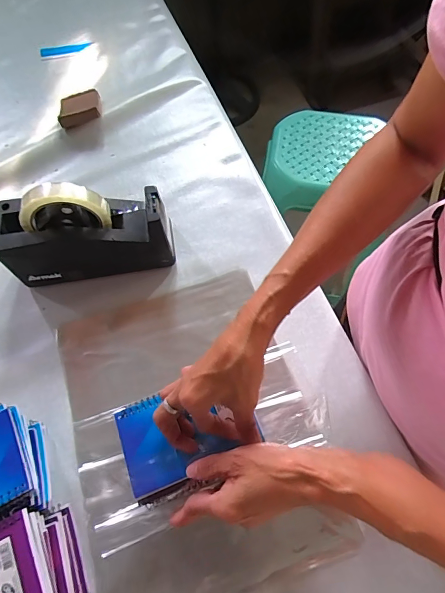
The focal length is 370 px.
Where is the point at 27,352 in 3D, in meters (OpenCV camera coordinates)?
(-0.241, 0.069, 0.453)

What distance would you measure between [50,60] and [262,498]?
826mm

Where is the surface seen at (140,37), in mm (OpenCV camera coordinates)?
(-166, -526, 744)

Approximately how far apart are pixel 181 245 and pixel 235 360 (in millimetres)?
275

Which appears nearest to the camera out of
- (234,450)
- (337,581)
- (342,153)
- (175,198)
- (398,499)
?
(398,499)

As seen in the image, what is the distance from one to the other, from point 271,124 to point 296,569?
6.287ft

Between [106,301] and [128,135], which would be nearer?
[106,301]

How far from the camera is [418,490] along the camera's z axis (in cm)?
26.0

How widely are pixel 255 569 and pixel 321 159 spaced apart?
0.850 metres

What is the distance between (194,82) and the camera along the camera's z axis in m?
0.673

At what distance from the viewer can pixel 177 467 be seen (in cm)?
33.7

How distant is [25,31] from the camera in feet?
2.614

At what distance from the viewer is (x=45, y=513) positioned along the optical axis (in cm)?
37.4

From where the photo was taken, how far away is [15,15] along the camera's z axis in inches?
32.16

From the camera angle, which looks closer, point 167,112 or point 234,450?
point 234,450

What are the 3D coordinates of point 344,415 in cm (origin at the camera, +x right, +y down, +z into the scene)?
(14.0, 13.6, 41.9)

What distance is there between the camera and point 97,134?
60.2cm

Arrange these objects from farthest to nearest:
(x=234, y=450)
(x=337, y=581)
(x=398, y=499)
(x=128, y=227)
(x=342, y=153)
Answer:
(x=342, y=153), (x=128, y=227), (x=337, y=581), (x=234, y=450), (x=398, y=499)

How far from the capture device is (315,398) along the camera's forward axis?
0.426 m

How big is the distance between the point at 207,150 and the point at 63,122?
23.6 centimetres

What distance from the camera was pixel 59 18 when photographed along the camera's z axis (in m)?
0.817

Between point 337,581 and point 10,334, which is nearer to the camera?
point 337,581

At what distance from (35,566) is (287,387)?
292mm
